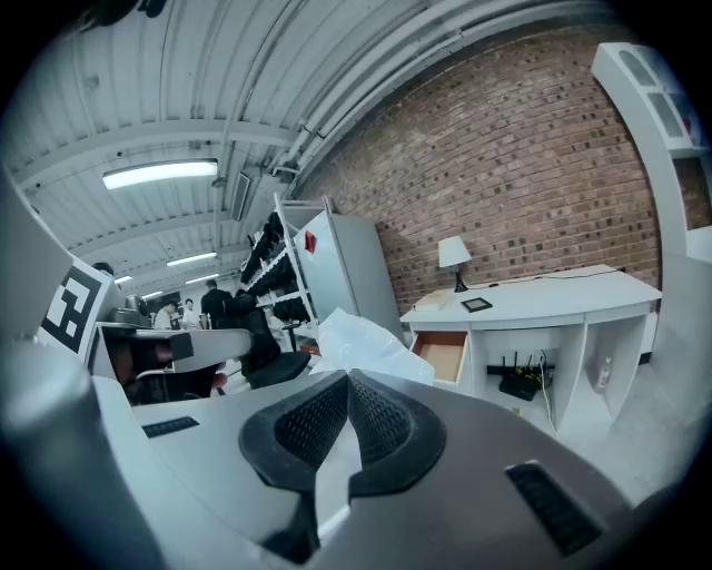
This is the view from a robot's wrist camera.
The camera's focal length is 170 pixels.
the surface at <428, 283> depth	133 centimetres
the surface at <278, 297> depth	203 centimetres
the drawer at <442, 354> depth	82 centimetres
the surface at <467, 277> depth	110 centimetres
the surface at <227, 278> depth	396 centimetres
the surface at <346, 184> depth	162 centimetres
